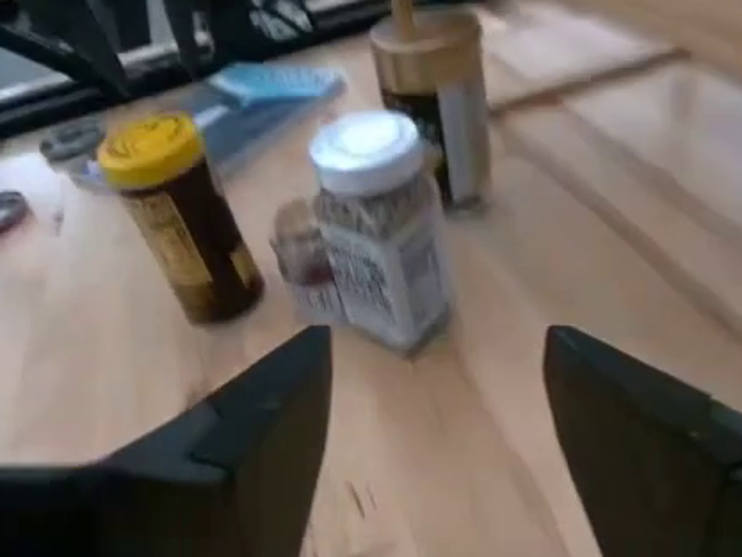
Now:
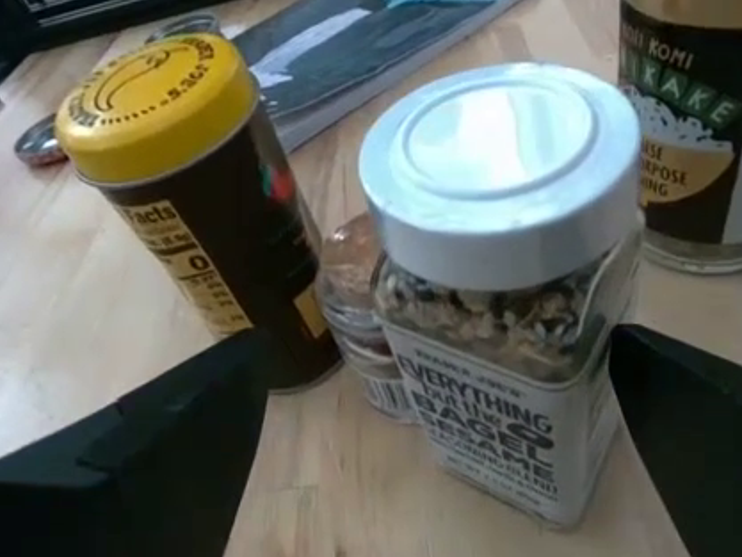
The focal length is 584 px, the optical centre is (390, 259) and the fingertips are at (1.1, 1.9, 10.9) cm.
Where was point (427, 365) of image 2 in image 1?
[336, 245]
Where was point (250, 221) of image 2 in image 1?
[208, 206]
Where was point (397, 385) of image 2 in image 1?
[312, 293]
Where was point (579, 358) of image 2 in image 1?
[393, 225]
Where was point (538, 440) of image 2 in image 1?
[380, 280]
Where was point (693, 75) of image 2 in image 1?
[415, 115]
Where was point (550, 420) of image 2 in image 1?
[381, 264]
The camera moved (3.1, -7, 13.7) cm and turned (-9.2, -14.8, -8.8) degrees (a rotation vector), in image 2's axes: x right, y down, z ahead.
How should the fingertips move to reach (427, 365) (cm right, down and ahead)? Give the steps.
In image 1: (336, 245)
Lens distortion: small
With the camera's turn undone = (336, 245) rotated by (9.2, 14.8, 8.8) degrees = (498, 153)
Shift in y = 153 - 365 = -212 px
Pixels from centre = 153 - 259 = -106 px
Depth = (focal length * move down - pixels from centre * move ahead) / shift = (584 * (-7) - (-106) * 13.7) / (-212) = (-4088 - (-1452.2)) / (-212) = -2635.8 / (-212) = 12.4 cm
Right of the camera = (x - centre x) * depth / focal length = (427 - 390) * 12.4 / 584 = 0.8 cm
Down from the camera = (y - centre y) * depth / focal length = (365 - 259) * 12.4 / 584 = 2.3 cm
From the fingertips = (right, down, depth) - fingertips = (0.8, 2.3, 12.4) - (1.1, 1.9, 10.9) = (-0.3, 0.4, 1.5) cm
Would the fingertips close on that exact spot? maybe
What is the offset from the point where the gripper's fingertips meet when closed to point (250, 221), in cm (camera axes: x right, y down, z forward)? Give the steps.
In image 1: (208, 206)
Lens distortion: small
With the camera's turn undone = (208, 206) rotated by (9.2, 14.8, 8.8) degrees = (378, 98)
Shift in x = 378 - 250 = 128 px
Pixels from centre = 378 - 390 = -12 px
Depth = (focal length * move right - pixels from centre * move ahead) / shift = (584 * 3.1 - (-12) * 13.7) / 128 = (1810.4 - (-164.4)) / 128 = 1974.8 / 128 = 15.4 cm
Right of the camera = (x - centre x) * depth / focal length = (250 - 390) * 15.4 / 584 = -3.7 cm
Down from the camera = (y - centre y) * depth / focal length = (221 - 259) * 15.4 / 584 = -1.0 cm
From the fingertips = (right, down, depth) - fingertips = (-3.7, -1.0, 15.4) - (1.1, 1.9, 10.9) = (-4.8, -2.9, 4.5) cm
Would the fingertips close on that exact spot? no
